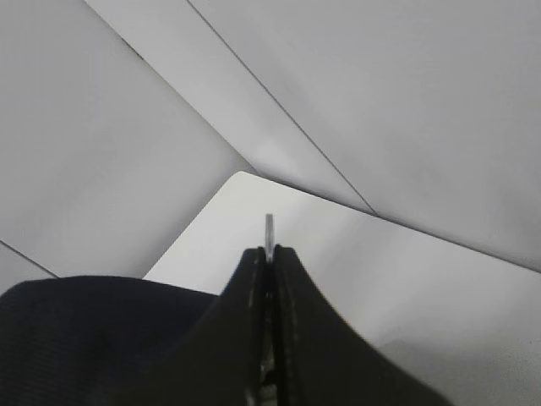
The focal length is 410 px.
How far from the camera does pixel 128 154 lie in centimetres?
72.9

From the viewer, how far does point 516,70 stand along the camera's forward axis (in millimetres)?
147

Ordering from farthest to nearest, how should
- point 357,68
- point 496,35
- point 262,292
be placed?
point 357,68
point 496,35
point 262,292

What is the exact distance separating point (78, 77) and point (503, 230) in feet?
2.12

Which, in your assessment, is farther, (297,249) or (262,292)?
(297,249)

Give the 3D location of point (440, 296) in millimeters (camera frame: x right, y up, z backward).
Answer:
(117, -75, -289)

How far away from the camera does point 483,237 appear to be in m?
0.28

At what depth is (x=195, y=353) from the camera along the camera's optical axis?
2.74 inches

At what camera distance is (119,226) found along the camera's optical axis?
752 mm

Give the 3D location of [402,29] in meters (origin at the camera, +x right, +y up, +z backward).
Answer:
(0.053, 0.065, -0.171)

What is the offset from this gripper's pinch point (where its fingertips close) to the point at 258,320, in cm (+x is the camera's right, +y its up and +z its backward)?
(-0.2, -0.1, 4.0)

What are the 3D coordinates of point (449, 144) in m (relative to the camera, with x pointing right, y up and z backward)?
(0.091, 0.022, -0.215)

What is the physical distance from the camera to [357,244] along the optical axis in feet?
1.28

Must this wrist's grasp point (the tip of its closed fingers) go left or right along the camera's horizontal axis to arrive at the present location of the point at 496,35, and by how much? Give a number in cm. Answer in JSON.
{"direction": "right", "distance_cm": 7.7}

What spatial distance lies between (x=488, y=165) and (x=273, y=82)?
6.84 inches

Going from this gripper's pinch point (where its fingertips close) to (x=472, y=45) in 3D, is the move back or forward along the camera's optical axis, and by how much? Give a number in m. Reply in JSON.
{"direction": "forward", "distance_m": 0.031}

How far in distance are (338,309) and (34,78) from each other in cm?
57.8

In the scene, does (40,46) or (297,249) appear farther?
(40,46)

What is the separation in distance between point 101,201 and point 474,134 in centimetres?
66.4

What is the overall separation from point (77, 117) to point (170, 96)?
155 mm

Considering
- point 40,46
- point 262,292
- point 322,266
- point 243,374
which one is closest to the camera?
point 243,374

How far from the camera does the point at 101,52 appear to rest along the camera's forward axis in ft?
2.21

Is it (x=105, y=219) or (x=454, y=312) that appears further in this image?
(x=105, y=219)

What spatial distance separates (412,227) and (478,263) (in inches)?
3.22

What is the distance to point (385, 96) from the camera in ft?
0.73

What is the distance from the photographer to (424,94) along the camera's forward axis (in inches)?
7.70

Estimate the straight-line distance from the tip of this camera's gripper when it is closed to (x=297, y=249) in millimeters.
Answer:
344
